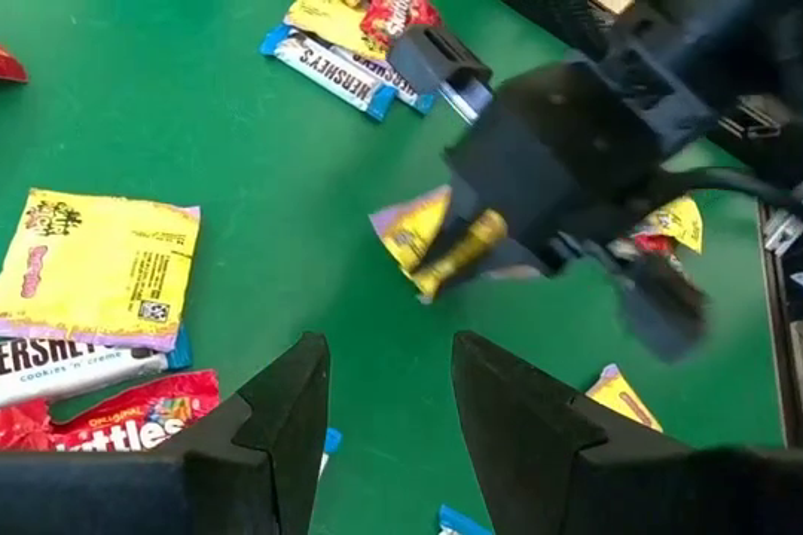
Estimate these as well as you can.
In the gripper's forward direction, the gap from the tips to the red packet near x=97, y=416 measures 6 cm.
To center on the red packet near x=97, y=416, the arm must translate left.
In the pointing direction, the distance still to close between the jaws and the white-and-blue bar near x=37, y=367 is 7 cm.
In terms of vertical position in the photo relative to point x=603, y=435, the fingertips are further up.
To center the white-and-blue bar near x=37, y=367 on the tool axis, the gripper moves 14 cm left and 5 cm down.
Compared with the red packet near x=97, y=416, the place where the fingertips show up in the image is higher.
